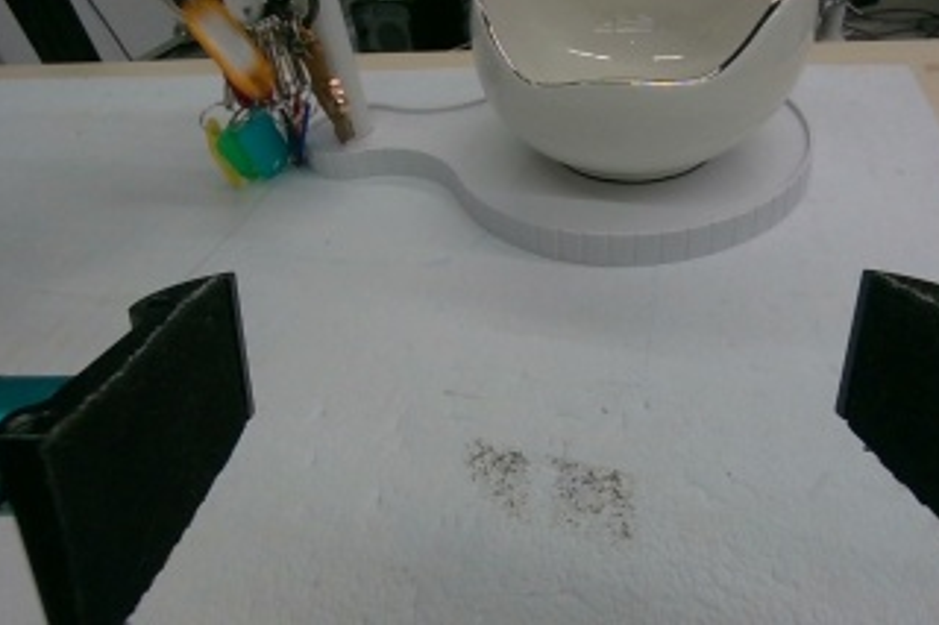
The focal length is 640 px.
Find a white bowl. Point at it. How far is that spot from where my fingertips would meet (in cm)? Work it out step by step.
Where the fingertips would meet: at (525, 309), depth ≈ 11.2 cm
White bowl: at (647, 16), depth ≈ 30.5 cm
Ahead = object depth - fingertip depth = 30.5 - 11.2 = 19.3 cm
Right of the fingertips ≈ 7.4 cm
Down from the fingertips ≈ -12.9 cm
Distance = √(ahead² + right² + down²) = √(19.3² + 7.4² + (-12.9)²) = 24.4 cm
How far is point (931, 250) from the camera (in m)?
0.24
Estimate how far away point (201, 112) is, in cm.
43.5
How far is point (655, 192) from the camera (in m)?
0.27
